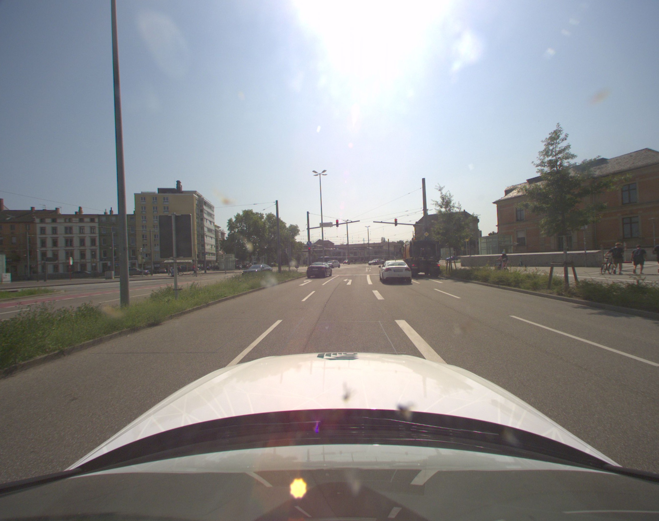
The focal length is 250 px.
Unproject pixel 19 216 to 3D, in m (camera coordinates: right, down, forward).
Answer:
(-87.13, -11.70, 68.34)

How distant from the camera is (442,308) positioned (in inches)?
296

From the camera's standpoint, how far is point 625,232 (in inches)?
1224

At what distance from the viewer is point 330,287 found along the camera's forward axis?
13987 mm

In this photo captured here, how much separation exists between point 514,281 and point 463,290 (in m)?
2.38

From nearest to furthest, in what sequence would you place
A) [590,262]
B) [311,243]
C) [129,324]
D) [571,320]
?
[129,324] → [571,320] → [590,262] → [311,243]

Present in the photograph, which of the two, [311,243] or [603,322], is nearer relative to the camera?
[603,322]

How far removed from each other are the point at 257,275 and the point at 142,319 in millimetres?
12574

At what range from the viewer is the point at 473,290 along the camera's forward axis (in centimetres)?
1156

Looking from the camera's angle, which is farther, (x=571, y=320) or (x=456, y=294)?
(x=456, y=294)

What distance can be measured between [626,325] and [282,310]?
8.19 meters

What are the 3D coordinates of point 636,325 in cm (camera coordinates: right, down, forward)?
(649, 141, 529)

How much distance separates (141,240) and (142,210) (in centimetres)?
851

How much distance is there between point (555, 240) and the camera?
121ft

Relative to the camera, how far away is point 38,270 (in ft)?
217

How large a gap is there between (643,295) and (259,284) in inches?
547

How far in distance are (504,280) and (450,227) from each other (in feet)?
27.7

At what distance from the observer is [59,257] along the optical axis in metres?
67.0

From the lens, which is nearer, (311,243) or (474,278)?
(474,278)

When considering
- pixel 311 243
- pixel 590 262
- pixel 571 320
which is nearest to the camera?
pixel 571 320

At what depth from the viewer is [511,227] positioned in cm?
4337

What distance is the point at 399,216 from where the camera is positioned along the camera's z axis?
29198 mm

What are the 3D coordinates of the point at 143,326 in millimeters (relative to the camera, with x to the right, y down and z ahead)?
(-4386, 1528, 5681)
